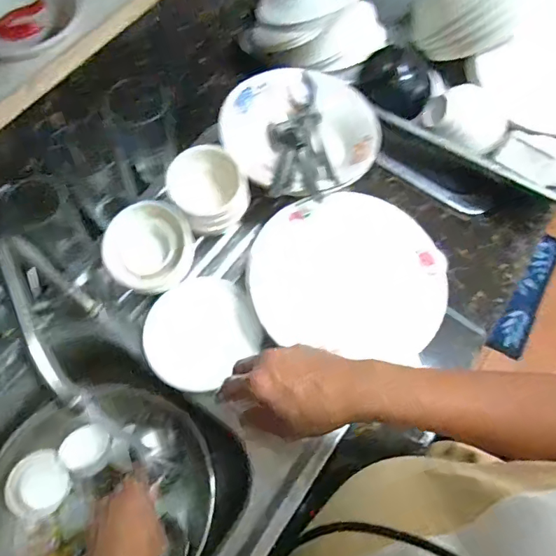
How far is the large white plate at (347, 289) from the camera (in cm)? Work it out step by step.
Edges: (246, 278), (447, 278)
Actual size ~ 26.3 cm
Apparent size = 447 - 246 = 201 px
Focal length ~ 470 px
Depth = focal length * actual size / apparent size = 470 * 26.3 / 201 = 61.5 cm
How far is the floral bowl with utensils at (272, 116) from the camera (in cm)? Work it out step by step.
Edges: (218, 133), (382, 133)
Actual size ~ 23.6 cm
Apparent size = 382 - 218 = 164 px
Depth = focal length * actual size / apparent size = 470 * 23.6 / 164 = 67.6 cm
